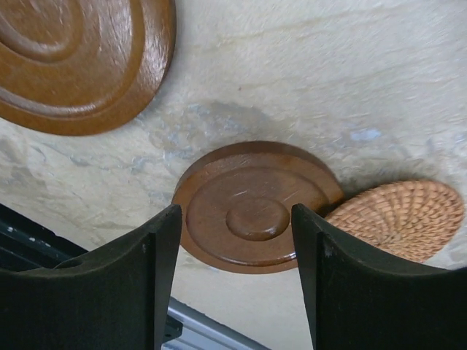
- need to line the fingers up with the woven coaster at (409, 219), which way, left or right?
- Right.
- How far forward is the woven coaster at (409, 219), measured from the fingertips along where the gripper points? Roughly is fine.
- Approximately 1 cm.
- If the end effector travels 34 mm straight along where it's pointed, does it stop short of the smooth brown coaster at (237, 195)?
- No.
